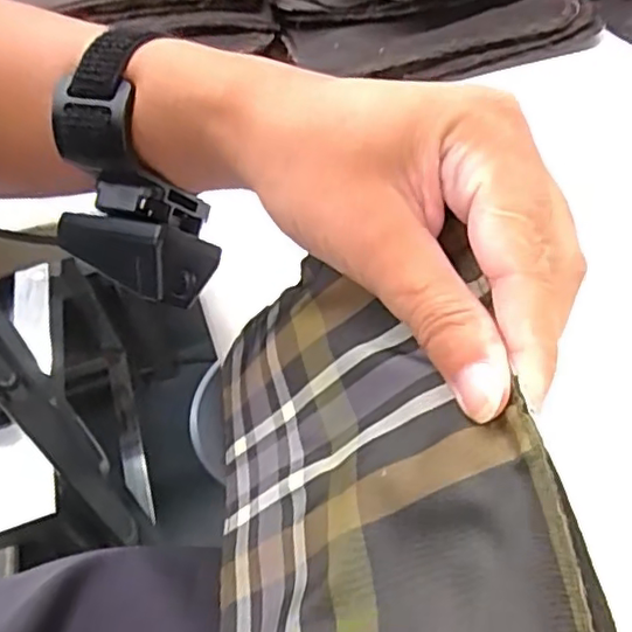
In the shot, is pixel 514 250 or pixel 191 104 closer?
pixel 514 250

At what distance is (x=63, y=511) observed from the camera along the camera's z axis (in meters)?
0.639

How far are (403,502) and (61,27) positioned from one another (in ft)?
0.734

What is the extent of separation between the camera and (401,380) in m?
0.220

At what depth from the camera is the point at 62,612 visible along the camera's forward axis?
36.0 centimetres

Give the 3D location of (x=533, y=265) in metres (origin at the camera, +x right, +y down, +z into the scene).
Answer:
(0.059, -0.014, 0.184)

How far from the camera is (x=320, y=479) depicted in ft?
0.763

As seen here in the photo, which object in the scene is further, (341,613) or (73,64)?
(73,64)

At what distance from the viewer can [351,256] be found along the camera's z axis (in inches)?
8.12

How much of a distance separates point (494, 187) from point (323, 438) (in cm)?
10.4

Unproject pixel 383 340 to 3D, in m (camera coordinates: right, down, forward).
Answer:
(0.022, 0.008, 0.227)

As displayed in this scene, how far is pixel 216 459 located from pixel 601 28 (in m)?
0.658

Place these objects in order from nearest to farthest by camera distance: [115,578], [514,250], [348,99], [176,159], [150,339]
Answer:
1. [514,250]
2. [348,99]
3. [176,159]
4. [115,578]
5. [150,339]

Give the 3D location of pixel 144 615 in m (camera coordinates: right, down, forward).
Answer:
(-0.085, 0.150, 0.365)

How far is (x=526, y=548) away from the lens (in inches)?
6.72

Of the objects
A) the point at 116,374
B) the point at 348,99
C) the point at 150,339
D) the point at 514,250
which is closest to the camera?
the point at 514,250

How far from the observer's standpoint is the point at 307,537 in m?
0.223

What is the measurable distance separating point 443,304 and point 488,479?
4.9 cm

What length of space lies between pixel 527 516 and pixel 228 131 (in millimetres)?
150

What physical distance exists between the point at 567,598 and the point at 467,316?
7.6cm

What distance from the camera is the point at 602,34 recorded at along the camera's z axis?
46.3cm

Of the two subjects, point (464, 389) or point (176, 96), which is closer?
point (464, 389)

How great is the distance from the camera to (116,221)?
28.9 centimetres
